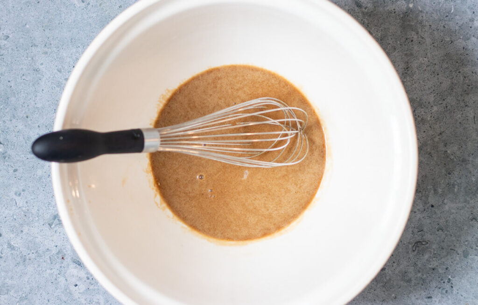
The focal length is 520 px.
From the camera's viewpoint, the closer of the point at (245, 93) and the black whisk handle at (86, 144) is the black whisk handle at (86, 144).
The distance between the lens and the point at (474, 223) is 53.6 centimetres.
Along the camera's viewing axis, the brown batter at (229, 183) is 55.4 centimetres out.
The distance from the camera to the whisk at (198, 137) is 51.3 centimetres.
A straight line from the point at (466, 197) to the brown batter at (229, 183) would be 24.4 centimetres long.
